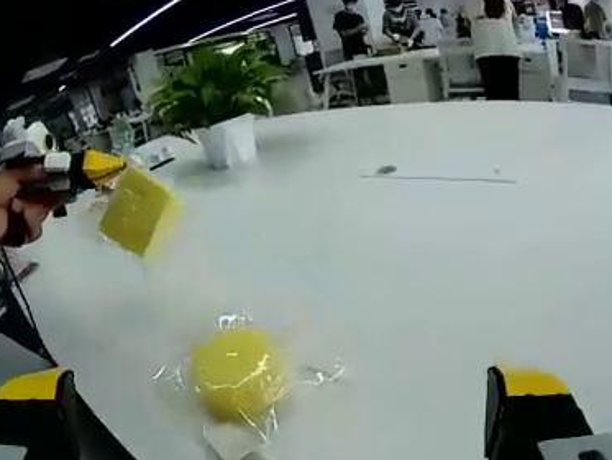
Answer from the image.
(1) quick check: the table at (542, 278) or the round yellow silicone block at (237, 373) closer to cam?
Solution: round yellow silicone block
